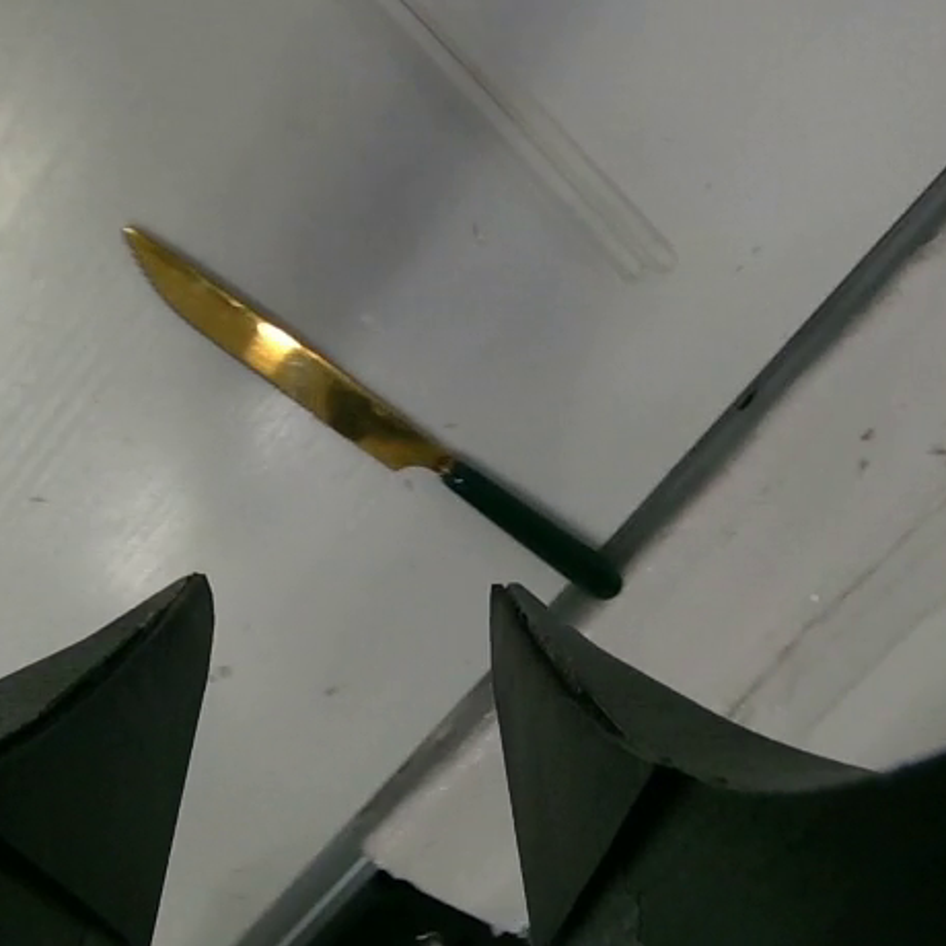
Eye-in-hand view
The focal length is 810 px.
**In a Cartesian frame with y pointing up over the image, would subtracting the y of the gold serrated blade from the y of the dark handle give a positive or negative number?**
negative

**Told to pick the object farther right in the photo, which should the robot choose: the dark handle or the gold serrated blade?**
the dark handle

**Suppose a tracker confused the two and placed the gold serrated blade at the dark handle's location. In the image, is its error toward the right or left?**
right

